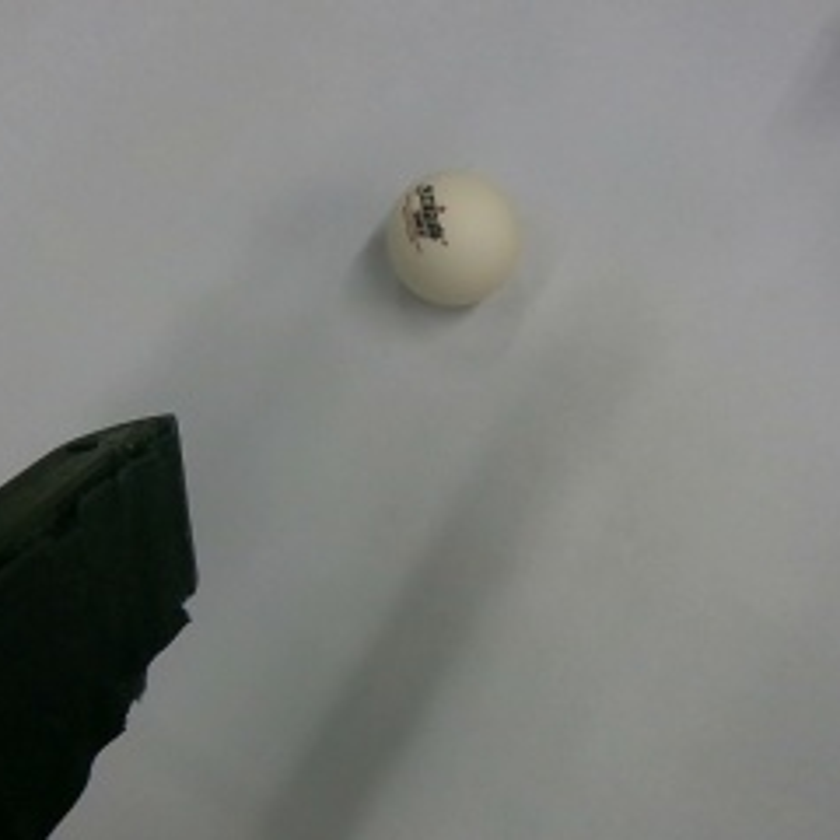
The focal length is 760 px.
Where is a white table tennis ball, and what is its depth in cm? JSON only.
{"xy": [449, 225], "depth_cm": 21.3}
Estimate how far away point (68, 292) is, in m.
0.242
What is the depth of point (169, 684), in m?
0.215
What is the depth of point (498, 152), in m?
0.262
